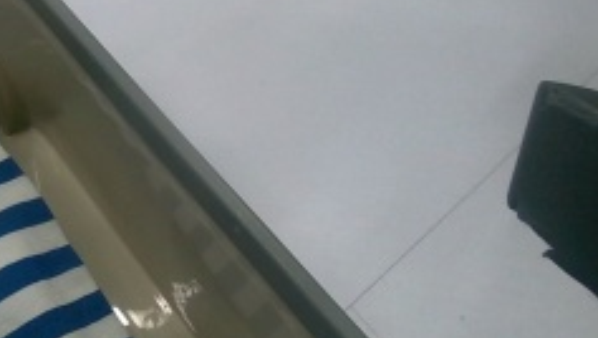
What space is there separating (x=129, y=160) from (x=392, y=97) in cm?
15.4

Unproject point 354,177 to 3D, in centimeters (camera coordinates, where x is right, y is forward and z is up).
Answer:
(2.2, 24.3, -0.4)

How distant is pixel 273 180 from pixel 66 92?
9.8cm

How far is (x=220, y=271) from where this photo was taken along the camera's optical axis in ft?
0.47

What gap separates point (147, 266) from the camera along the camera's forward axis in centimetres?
19.5

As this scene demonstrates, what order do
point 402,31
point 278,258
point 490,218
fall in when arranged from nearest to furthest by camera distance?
point 278,258, point 490,218, point 402,31

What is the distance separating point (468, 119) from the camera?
274 millimetres

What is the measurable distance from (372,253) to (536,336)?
0.07 m

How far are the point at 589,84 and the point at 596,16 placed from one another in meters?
0.06

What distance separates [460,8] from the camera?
31.5cm

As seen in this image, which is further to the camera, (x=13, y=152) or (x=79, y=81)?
(x=13, y=152)

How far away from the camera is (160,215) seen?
159 millimetres

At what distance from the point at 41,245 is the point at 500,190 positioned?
0.630 feet

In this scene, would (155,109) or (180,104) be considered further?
(180,104)

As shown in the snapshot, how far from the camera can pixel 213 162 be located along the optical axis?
231 millimetres

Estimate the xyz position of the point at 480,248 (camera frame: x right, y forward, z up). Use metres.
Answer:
(0.072, 0.239, -0.032)

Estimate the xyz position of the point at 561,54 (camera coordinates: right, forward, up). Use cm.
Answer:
(13.5, 31.2, 6.1)

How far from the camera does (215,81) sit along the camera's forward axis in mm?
254

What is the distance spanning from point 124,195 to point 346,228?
9.5 centimetres

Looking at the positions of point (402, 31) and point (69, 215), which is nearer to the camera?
point (69, 215)

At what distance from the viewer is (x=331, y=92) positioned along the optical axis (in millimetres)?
266

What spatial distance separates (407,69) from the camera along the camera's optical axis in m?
0.28

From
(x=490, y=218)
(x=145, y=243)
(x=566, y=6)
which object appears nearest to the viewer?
(x=145, y=243)
